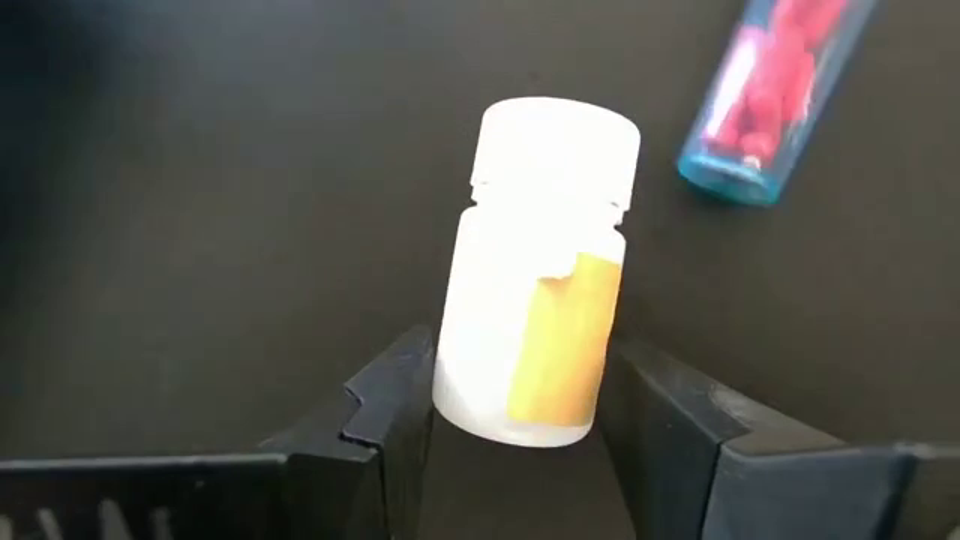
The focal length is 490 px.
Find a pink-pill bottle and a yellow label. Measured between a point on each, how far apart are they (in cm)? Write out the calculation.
Pink-pill bottle: at (777, 92), depth ≈ 10.3 cm
Yellow label: at (566, 348), depth ≈ 8.4 cm
Offset in the image plane ≈ 7.1 cm
Depth offset = 10.3 - 8.4 = 1.9 cm
Distance = sqrt(offset in the image plane^2 + depth offset^2) = sqrt(7.1^2 + 1.9^2) = 7.3 cm
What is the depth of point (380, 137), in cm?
14.4
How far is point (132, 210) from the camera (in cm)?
16.4
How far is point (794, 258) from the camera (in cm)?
11.5
